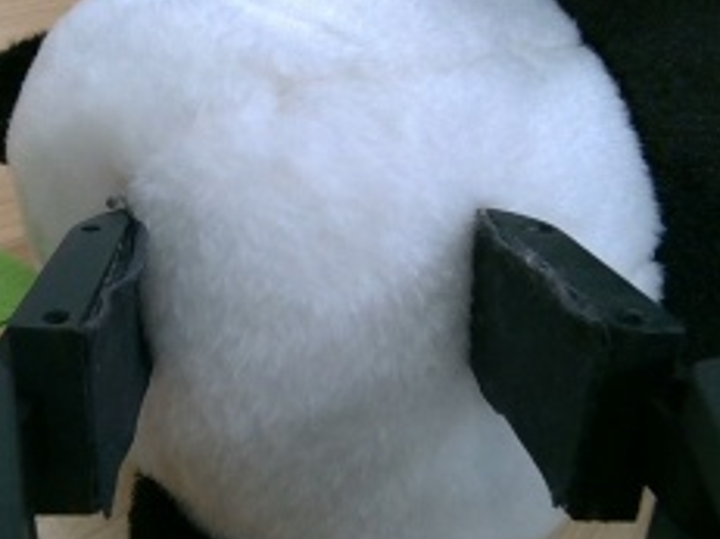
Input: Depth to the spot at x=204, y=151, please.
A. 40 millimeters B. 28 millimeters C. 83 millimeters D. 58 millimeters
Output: C. 83 millimeters
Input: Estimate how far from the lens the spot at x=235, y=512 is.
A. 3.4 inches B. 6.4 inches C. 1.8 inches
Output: A. 3.4 inches
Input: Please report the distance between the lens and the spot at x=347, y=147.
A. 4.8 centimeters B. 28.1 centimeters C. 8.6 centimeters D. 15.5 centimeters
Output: C. 8.6 centimeters
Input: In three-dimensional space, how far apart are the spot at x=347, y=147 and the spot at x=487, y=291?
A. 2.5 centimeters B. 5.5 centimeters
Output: A. 2.5 centimeters
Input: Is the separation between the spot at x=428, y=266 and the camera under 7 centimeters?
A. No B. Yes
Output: A. No
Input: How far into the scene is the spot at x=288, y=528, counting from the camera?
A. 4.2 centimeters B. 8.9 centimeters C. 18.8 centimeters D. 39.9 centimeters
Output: B. 8.9 centimeters
